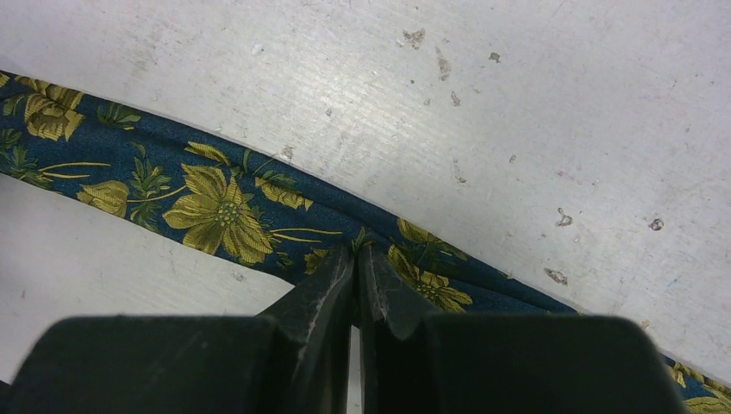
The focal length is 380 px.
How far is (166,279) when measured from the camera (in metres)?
0.161

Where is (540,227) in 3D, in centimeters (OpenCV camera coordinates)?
(7.3, 0.9, 15.3)

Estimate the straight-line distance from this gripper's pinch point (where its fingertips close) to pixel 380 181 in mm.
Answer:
31

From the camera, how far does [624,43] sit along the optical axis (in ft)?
0.477

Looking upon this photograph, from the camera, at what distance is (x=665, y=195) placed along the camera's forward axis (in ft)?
0.491

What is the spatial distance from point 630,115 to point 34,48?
0.247 meters

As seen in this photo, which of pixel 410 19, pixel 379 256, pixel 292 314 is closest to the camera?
pixel 292 314

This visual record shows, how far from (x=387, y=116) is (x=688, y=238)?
5.21 inches

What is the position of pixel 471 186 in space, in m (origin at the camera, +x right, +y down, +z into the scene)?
(0.044, -0.008, 0.152)

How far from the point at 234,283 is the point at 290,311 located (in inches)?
3.57

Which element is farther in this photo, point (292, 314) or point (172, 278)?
point (172, 278)

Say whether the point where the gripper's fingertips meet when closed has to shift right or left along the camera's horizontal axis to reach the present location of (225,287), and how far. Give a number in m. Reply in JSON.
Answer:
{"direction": "left", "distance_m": 0.056}

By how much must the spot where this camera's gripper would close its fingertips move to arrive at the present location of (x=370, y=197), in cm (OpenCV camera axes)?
(0.6, -2.2, 0.5)

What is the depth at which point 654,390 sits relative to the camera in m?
0.030

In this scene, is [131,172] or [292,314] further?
[131,172]

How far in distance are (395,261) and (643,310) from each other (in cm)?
10.6

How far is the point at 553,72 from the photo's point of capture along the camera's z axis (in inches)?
5.81

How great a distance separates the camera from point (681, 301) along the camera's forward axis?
153 millimetres

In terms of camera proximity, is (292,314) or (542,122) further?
(542,122)

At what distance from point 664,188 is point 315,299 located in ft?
0.491

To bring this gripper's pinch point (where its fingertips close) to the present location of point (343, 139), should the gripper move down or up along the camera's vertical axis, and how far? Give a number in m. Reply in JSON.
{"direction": "up", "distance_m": 0.046}

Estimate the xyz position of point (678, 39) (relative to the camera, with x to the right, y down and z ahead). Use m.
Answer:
(0.124, -0.065, 0.145)

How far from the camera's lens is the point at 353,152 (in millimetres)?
153

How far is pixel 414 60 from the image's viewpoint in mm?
149

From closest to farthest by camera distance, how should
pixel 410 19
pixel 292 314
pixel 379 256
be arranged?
pixel 292 314, pixel 379 256, pixel 410 19

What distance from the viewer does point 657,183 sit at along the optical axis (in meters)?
0.149
